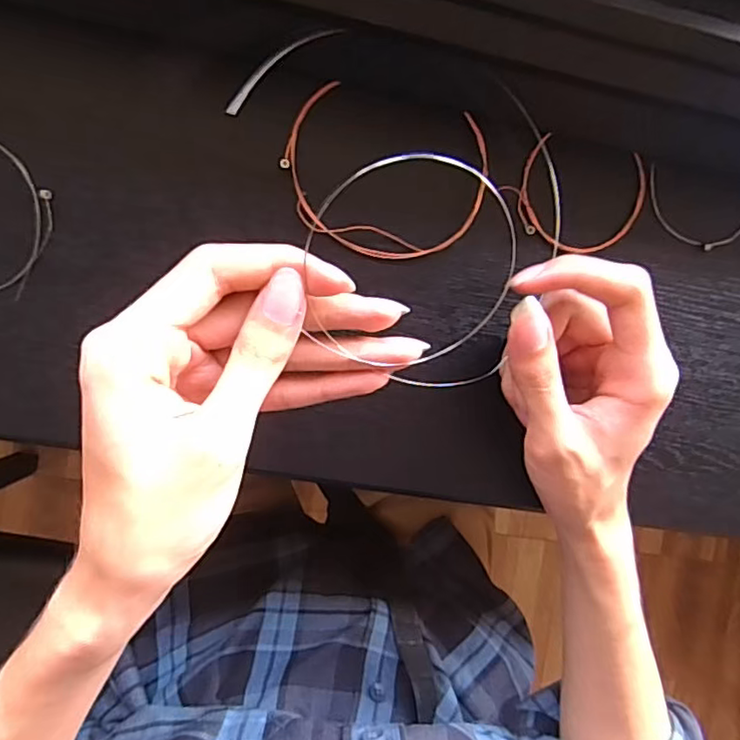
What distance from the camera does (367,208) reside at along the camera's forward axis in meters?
0.285

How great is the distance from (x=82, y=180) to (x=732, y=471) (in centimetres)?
37.7

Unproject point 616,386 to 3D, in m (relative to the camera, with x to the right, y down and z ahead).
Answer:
(0.104, 0.007, 0.247)

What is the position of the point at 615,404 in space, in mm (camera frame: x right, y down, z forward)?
(103, 14, 247)

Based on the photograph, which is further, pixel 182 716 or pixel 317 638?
pixel 317 638

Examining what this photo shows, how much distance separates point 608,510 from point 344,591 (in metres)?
0.226

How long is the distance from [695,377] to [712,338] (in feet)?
0.075

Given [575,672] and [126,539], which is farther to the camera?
[575,672]

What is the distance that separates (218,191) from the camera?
10.82 inches

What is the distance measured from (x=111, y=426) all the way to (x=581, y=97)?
0.261m

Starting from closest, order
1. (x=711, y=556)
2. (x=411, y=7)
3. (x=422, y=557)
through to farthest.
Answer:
(x=411, y=7)
(x=422, y=557)
(x=711, y=556)

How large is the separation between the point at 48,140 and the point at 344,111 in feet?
0.442

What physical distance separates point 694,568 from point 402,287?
3.708ft

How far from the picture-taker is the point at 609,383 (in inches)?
9.89

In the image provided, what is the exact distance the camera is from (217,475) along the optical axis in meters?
0.189

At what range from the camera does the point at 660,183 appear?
0.300m

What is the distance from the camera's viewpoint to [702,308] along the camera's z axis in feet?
1.038

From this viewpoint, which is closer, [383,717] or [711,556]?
[383,717]

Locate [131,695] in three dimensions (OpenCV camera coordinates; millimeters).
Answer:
(-159, 216, 390)

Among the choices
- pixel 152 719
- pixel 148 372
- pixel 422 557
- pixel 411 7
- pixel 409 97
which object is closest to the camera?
pixel 148 372

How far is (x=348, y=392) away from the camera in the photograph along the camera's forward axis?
8.93 inches

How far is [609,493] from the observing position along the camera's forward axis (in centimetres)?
26.3

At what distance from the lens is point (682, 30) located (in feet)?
0.747
